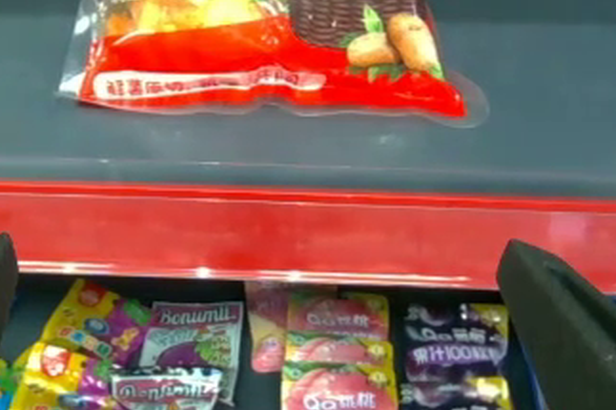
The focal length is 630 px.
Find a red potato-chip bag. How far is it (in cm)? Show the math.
Location: (235, 20)
Endpoints: (79, 15), (434, 28)
Apparent span = sqrt((434 - 79)^2 + (28 - 15)^2) = 355 px
Actual span: about 16.4 cm
Distance = focal length * actual span / apparent span = 630 * 16.4 / 355 = 29.1 cm
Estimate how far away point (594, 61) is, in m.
0.322
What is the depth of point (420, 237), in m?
0.264
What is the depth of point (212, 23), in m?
0.277
